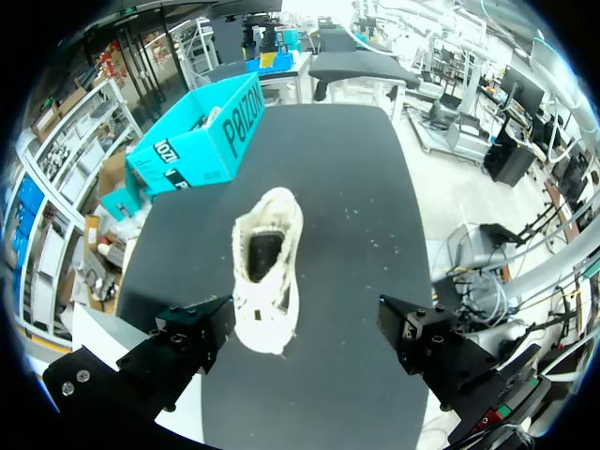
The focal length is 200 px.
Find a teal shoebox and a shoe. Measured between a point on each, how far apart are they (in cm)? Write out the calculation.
Teal shoebox: at (182, 154), depth ≈ 35.0 cm
Shoe: at (267, 233), depth ≈ 27.3 cm
Gap in the image plane ≈ 27.7 cm
Depth gap = 35.0 - 27.3 = 7.7 cm
Straight-line distance = sqrt(gap in the image plane^2 + depth gap^2) = sqrt(27.7^2 + 7.7^2) = 28.8 cm
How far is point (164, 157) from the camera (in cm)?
34.8
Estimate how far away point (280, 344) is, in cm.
23.4
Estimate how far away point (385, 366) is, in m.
0.231
